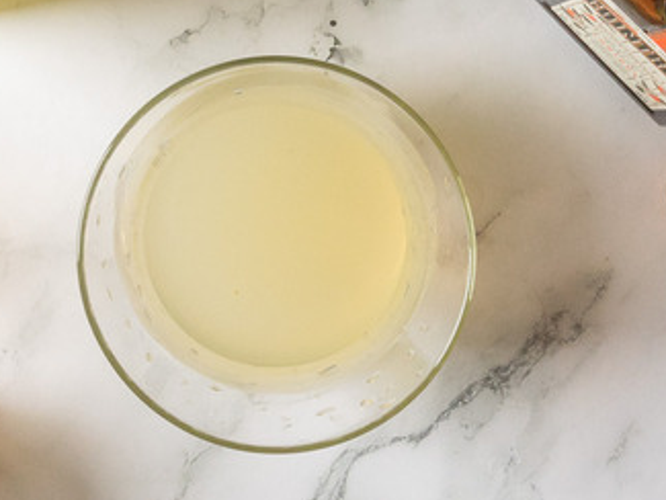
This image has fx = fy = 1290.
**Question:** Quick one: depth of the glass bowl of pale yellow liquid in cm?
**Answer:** ~34.3 cm

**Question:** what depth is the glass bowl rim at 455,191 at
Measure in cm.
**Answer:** ~33.8 cm

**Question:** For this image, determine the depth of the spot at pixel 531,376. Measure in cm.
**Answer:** ~37.4 cm

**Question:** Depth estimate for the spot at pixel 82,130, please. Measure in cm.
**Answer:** ~37.5 cm

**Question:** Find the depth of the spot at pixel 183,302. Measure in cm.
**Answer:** ~34.4 cm

